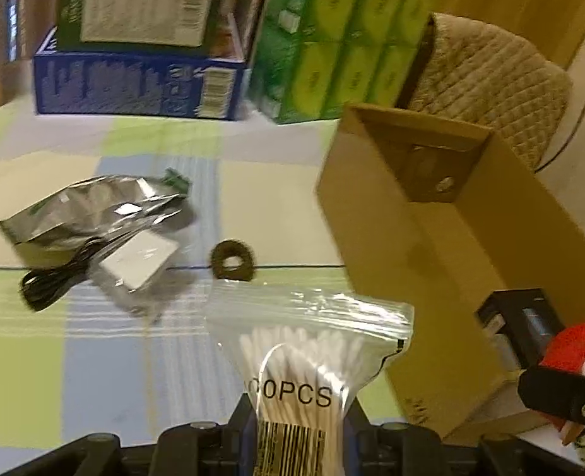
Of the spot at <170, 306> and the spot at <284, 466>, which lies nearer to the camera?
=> the spot at <284, 466>
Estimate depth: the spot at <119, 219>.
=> 43.1 centimeters
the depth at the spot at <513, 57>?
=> 81.0 centimeters
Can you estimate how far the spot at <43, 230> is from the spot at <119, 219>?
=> 7.9 centimeters
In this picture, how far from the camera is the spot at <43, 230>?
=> 37.4 centimeters
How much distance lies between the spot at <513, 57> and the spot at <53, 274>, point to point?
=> 86.6 centimeters
